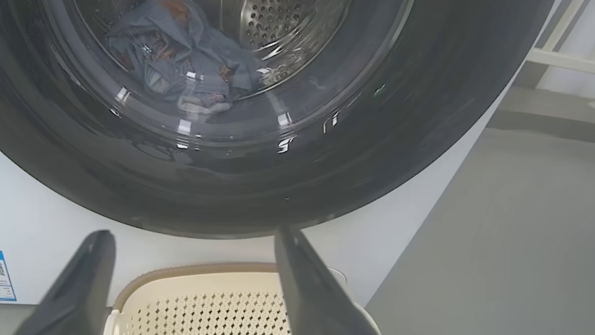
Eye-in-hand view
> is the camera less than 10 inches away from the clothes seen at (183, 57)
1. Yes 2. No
2
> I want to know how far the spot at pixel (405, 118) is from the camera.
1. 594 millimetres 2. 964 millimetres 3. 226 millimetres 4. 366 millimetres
4
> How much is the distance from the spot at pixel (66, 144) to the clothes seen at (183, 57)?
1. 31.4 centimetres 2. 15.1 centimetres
2
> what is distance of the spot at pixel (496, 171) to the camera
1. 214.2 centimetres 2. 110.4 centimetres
2
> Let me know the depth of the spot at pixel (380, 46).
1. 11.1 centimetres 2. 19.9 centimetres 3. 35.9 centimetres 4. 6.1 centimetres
3
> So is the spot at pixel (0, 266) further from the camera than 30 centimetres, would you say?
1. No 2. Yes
2
